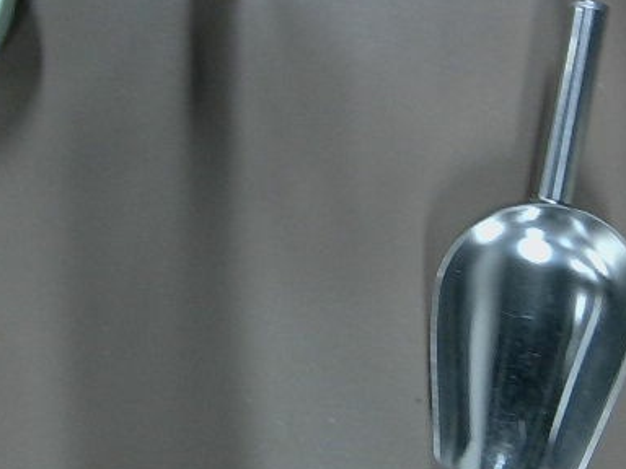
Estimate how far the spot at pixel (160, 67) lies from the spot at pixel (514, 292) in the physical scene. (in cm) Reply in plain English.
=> From the spot at pixel (514, 292) to the spot at pixel (160, 67) it is 21.3 centimeters.
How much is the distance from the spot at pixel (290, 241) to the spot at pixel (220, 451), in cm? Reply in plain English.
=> The actual distance between the spot at pixel (290, 241) and the spot at pixel (220, 451) is close to 11.3 centimeters.
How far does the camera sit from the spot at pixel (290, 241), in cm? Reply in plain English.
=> In this image, the depth of the spot at pixel (290, 241) is roughly 39.4 centimeters.
